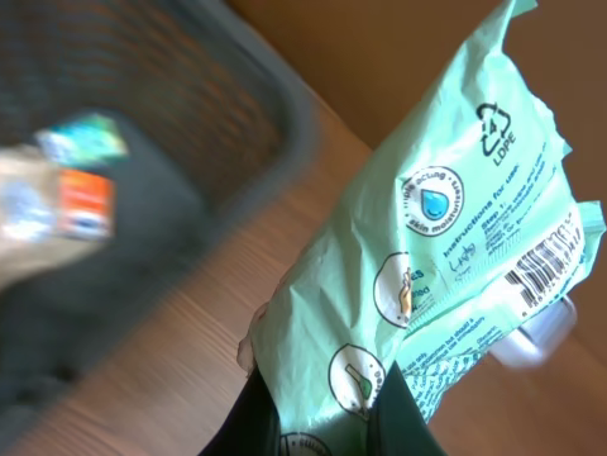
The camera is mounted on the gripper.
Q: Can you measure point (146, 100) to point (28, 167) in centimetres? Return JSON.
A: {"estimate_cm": 15.1}
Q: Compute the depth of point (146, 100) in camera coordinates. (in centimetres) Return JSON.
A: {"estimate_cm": 45.8}
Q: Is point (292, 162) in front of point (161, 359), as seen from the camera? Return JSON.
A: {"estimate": true}
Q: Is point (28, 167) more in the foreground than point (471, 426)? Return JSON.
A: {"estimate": true}
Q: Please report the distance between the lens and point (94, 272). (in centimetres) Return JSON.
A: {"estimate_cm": 46.8}
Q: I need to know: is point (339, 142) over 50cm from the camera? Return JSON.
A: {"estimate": true}
